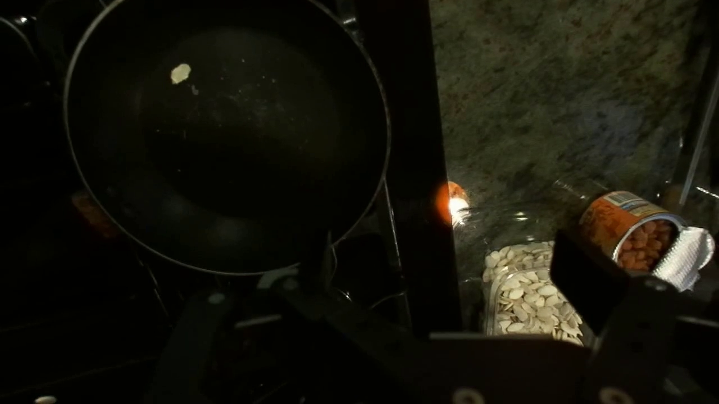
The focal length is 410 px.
What's the depth to the surface at [573, 88] in metres? It's 0.403 m away.
For this image, is the surface at [286, 139] less than 0.8 m away from the camera? (yes/no) yes
Say which is more distant from the camera: the surface at [603, 371] or the surface at [151, 142]. Farther: the surface at [151, 142]
How far is the surface at [291, 248] from me, looking through this camera in metres? Somewhere near 0.323 m.
